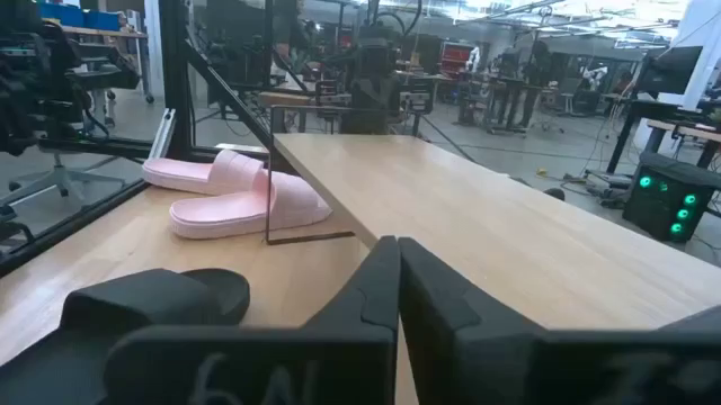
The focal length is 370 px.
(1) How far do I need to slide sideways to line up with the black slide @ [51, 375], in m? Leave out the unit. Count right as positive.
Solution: -0.217
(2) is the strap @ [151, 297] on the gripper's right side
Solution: no
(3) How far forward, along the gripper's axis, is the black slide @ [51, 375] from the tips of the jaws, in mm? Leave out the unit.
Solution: 91
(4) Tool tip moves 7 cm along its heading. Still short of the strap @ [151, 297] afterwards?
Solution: yes
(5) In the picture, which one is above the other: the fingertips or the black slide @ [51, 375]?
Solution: the fingertips
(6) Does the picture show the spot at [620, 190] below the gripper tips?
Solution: no
